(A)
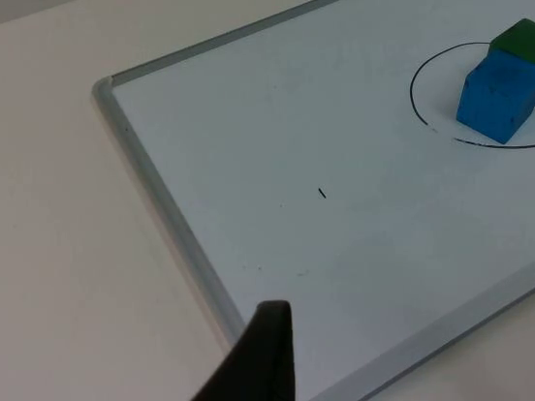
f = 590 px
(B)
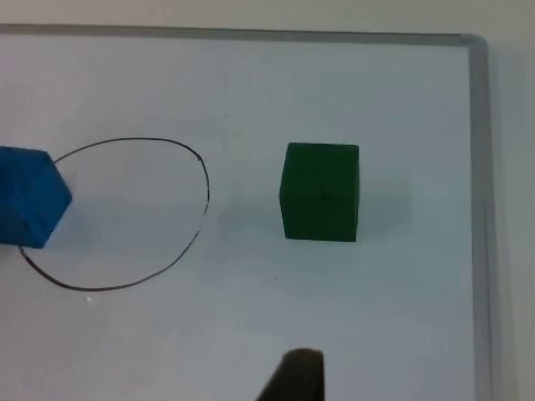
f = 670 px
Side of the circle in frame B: left.
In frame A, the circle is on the right.
